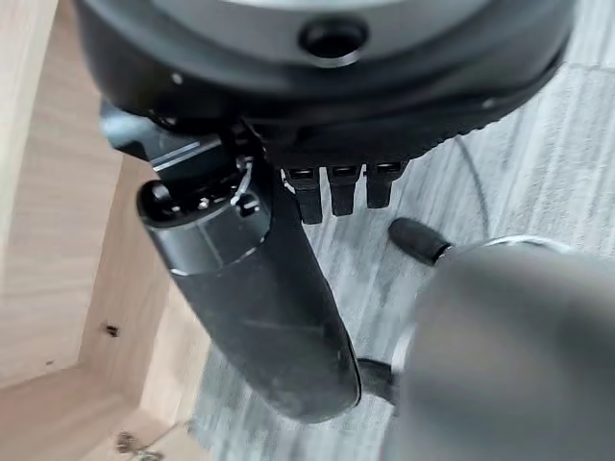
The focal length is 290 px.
How far is the spot at pixel (584, 242) from me, looking through this camera in mm? Digits only. 490
If I'm looking through this camera, how far away is the spot at pixel (17, 348) in mm? Digits only. 596
Camera-to-spot at pixel (207, 403) range in mm? Digits only. 676
In three-dimensional space, how far apart are the spot at pixel (577, 344) and the spot at pixel (403, 269) in mm? Digits only. 439
